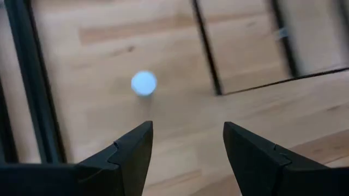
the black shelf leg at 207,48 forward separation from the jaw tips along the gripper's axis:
0.187 meters.
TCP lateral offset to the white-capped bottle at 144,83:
Left: 0.045 meters.
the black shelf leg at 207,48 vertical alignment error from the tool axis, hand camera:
Up: 0.036 meters.
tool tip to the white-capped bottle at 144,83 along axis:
0.091 meters.
